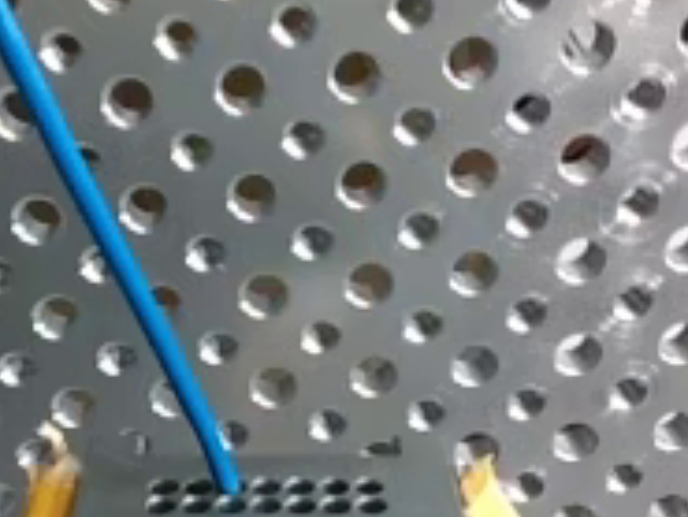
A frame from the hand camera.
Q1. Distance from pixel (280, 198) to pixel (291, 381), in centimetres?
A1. ~4.0 cm

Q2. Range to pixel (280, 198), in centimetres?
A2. Pixel (280, 198) sits about 20.8 cm away.

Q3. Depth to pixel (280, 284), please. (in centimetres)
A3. Around 21.7 cm.

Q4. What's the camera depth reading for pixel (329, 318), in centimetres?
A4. The camera is 21.7 cm from pixel (329, 318).

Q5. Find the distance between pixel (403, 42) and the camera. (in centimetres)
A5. It's 20.0 cm away.

